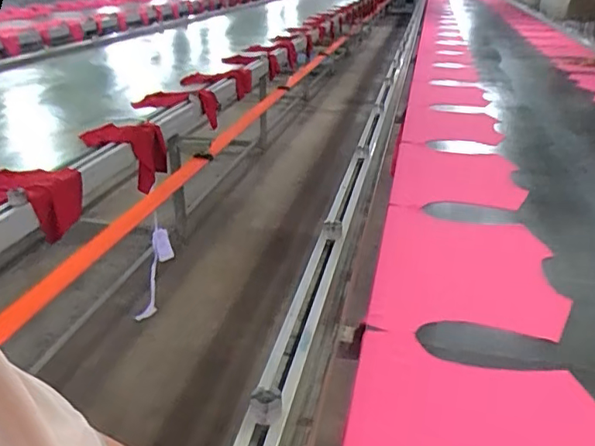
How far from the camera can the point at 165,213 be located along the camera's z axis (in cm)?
284.3

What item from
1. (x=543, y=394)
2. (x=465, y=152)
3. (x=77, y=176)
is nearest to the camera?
(x=543, y=394)

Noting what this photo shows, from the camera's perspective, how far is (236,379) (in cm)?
210.1

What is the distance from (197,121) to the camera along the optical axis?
7.399 feet

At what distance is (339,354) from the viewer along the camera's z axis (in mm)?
924

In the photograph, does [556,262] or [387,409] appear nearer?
[387,409]

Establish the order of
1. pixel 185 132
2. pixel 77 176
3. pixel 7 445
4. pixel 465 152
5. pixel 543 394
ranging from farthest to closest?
pixel 185 132 → pixel 465 152 → pixel 77 176 → pixel 543 394 → pixel 7 445

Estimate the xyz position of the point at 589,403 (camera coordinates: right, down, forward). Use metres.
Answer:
(0.384, 0.236, 0.712)

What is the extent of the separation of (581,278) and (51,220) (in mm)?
1190

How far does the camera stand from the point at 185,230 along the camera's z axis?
2.90 metres

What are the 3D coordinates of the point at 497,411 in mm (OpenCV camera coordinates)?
(292, 275, 792)

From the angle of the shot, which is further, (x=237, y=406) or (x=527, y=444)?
(x=237, y=406)

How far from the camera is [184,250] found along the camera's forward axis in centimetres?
281.9

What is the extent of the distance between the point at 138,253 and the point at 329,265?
5.704 ft

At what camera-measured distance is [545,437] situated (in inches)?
29.20

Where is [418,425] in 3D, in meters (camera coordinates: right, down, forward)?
(0.189, 0.316, 0.846)

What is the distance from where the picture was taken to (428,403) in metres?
0.84

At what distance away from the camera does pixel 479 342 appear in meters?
0.82

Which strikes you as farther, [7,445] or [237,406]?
[237,406]

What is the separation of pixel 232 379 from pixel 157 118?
3.589 feet

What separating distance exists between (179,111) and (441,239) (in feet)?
4.48

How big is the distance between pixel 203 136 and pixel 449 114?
1.15 m

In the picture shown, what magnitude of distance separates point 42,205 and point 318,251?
696 mm
